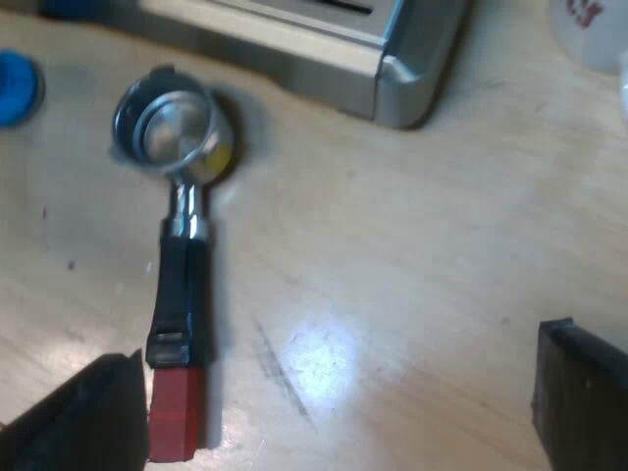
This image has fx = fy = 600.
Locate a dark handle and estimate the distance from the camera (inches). (182, 286), 12.6 in
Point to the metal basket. (175, 133)
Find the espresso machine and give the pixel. (334, 44)
